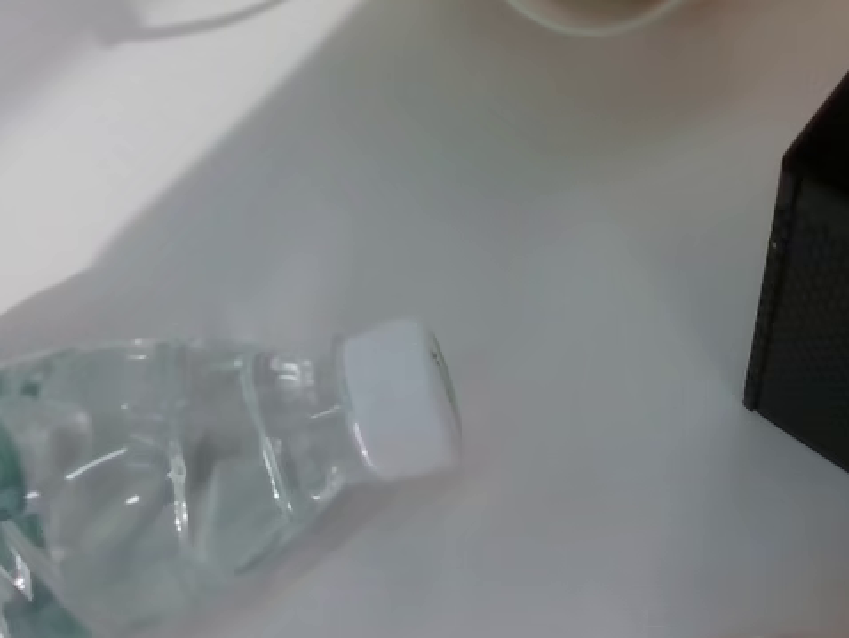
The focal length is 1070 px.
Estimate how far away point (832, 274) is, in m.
0.162
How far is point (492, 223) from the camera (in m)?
0.274
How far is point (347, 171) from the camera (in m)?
0.285
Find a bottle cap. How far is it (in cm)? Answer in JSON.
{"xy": [391, 366], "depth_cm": 21.8}
